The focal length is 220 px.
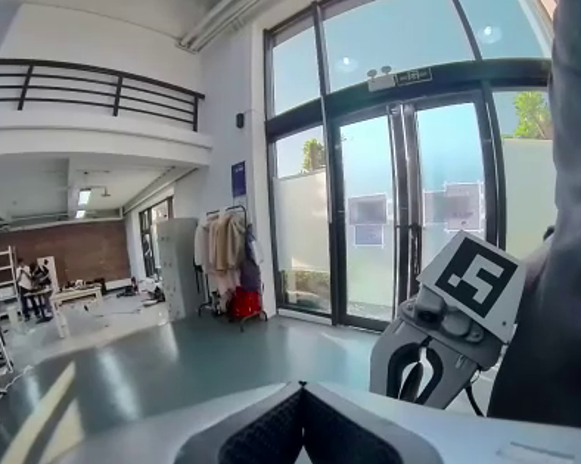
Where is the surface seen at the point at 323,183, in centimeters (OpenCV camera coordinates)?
(37.0, -55.8, 254.5)

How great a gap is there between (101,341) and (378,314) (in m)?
3.534

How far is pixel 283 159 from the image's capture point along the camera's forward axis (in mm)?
2919

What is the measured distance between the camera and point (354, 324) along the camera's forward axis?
90.00 inches

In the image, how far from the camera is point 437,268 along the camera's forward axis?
0.579 feet

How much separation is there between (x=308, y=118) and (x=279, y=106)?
0.571 m

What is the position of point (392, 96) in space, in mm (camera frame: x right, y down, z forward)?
(963, -1361, 1970)

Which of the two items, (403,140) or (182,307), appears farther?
(182,307)

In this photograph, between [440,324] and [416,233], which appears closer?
[440,324]

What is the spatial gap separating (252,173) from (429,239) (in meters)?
2.125

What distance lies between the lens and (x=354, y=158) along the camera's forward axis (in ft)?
7.515

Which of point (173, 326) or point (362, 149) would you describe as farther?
point (173, 326)

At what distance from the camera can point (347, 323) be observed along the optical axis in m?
2.342

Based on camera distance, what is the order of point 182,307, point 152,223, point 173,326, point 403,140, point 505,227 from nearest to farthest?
point 505,227 < point 403,140 < point 173,326 < point 182,307 < point 152,223

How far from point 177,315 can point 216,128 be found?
10.049ft

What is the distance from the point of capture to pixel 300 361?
5.624ft

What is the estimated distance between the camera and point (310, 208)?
2659 mm

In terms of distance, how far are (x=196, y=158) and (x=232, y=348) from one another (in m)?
2.713

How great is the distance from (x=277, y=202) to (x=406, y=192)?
1587 millimetres

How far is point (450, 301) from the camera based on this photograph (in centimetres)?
15.7

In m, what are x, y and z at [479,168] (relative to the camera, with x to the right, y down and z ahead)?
(1.592, -0.616, 1.569)

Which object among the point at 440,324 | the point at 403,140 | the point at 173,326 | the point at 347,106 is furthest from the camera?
the point at 173,326

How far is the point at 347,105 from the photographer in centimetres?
226.6
